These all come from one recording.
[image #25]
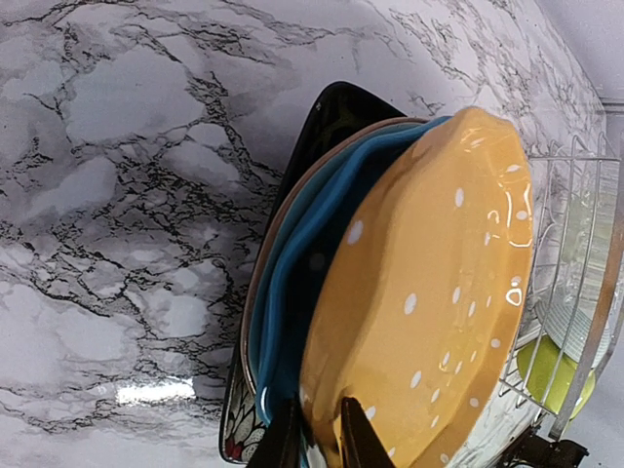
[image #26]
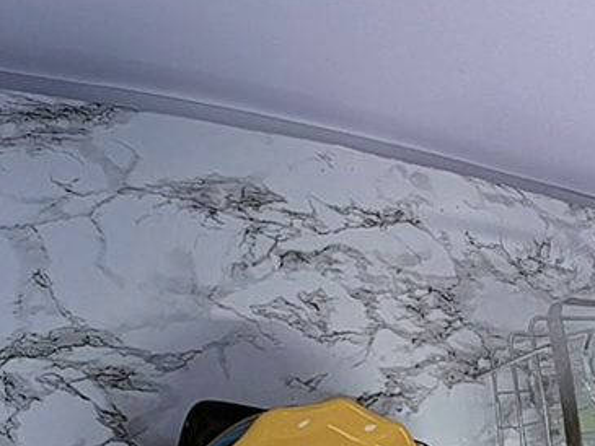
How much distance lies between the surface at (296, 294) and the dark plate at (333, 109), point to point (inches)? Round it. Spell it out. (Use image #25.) three inches
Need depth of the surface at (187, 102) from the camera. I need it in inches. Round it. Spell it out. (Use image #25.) five inches
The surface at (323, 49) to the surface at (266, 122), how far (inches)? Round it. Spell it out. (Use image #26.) three inches
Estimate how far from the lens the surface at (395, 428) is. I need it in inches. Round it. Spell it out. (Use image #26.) thirteen inches
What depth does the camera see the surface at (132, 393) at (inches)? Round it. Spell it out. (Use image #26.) thirteen inches
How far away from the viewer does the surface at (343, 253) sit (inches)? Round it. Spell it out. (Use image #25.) three inches
